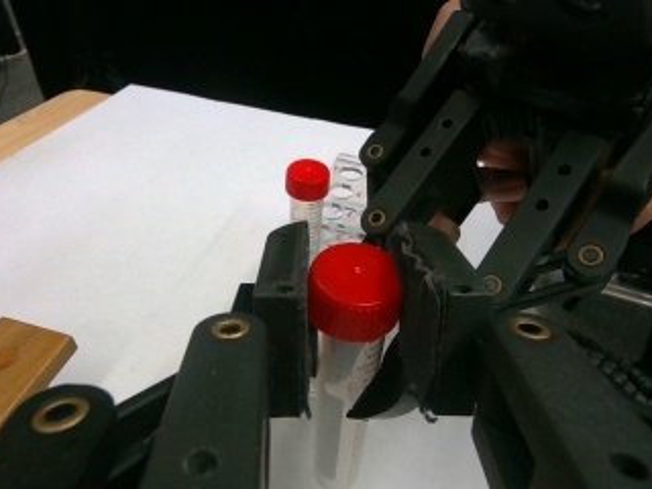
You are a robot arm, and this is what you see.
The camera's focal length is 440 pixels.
the point at (68, 320) z distance from camera - 0.287 m
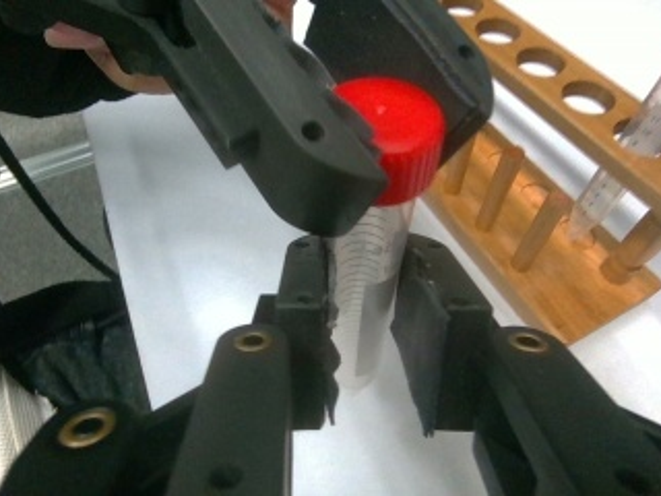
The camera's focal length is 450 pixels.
the point at (149, 141) z distance from camera - 0.319 m
